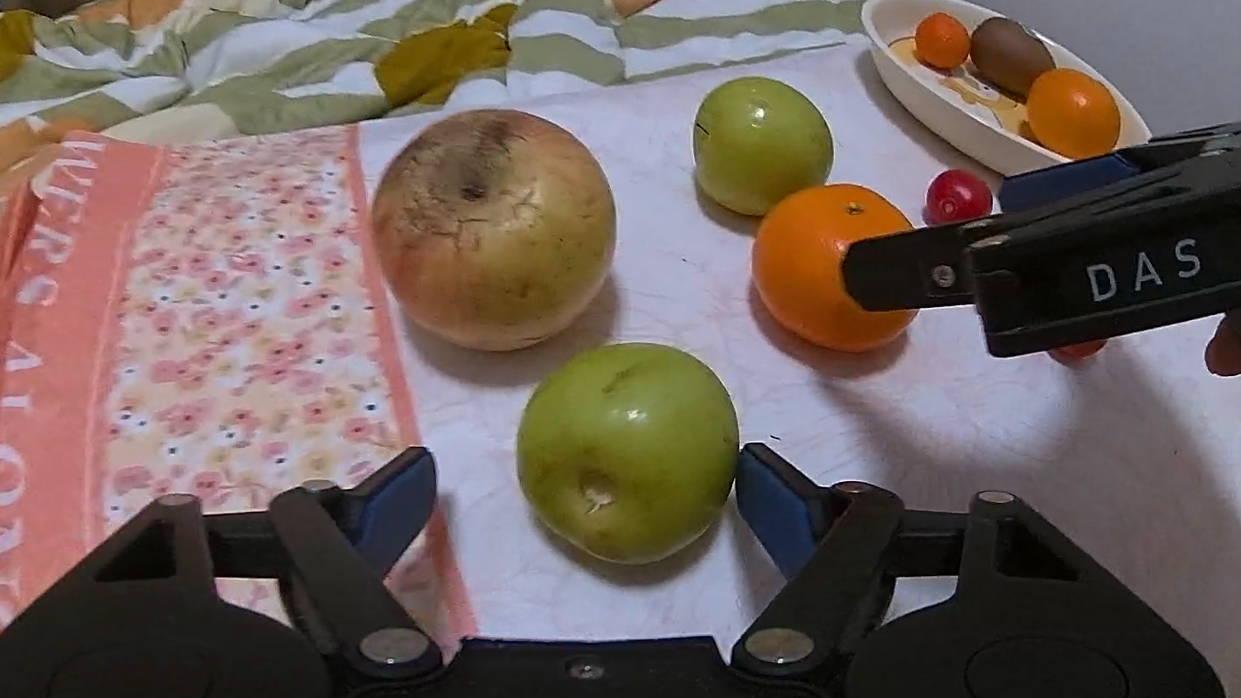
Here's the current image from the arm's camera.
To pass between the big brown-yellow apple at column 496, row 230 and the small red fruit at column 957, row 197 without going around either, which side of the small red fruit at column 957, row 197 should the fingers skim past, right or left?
left
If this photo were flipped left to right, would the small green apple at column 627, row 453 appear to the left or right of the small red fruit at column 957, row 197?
right
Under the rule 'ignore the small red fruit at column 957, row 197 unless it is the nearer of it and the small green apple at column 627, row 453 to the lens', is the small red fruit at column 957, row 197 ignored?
yes
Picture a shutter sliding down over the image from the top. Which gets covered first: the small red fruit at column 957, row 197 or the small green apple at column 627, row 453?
the small red fruit
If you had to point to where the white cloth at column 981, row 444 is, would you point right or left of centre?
right
